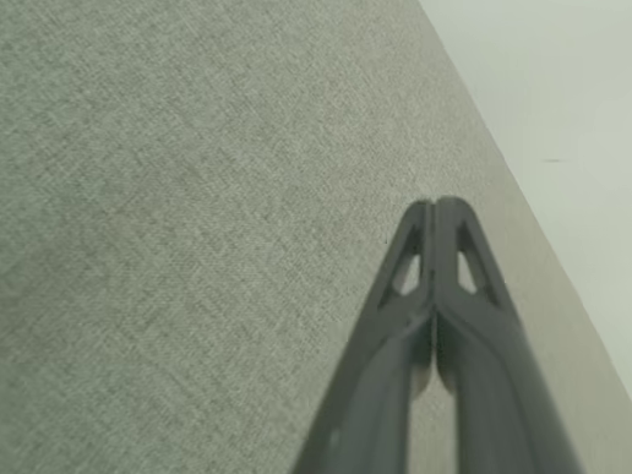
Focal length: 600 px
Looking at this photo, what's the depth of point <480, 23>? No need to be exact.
586 millimeters.
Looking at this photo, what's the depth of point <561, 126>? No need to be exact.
616 millimeters.
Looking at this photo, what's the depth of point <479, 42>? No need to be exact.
596 millimeters.
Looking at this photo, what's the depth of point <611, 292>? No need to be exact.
709 millimeters.
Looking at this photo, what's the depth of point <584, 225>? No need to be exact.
672 millimeters.
